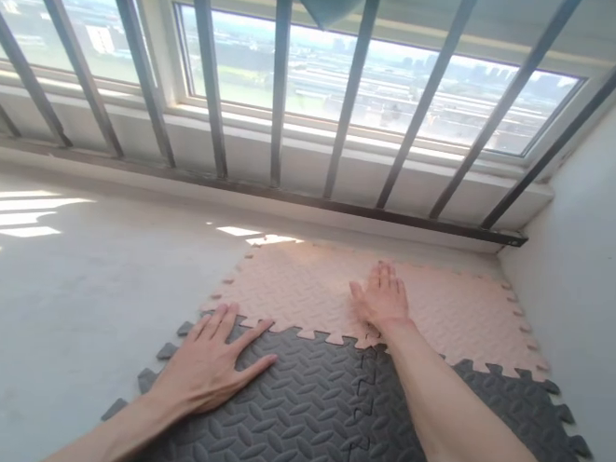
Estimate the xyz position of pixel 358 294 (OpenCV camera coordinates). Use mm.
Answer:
(91, 150, 498)

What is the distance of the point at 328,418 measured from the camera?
32.8cm

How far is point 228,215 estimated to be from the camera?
0.778m

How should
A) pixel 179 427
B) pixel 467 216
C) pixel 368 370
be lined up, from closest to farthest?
pixel 179 427, pixel 368 370, pixel 467 216

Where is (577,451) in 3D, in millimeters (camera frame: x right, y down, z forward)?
(349, 377, 299)

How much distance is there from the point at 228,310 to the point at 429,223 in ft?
1.565

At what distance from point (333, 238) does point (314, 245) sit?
65 mm

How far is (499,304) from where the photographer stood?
1.753 feet

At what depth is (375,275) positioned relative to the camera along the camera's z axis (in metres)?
0.546

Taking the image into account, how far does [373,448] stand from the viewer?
0.296m

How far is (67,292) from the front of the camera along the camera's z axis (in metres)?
0.503

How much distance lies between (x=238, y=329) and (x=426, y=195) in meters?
0.520

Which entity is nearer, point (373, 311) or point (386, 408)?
point (386, 408)

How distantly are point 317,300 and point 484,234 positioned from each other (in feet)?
1.414

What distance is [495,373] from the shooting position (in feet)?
1.292

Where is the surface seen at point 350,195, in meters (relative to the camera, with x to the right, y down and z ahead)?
(0.095, -0.100, 0.648)

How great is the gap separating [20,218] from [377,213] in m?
0.760

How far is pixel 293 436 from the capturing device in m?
0.308

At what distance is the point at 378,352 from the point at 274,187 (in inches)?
19.30

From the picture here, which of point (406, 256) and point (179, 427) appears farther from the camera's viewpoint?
point (406, 256)

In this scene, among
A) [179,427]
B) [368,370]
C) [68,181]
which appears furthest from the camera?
[68,181]

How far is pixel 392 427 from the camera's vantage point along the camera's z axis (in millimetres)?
319

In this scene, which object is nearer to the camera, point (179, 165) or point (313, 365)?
point (313, 365)
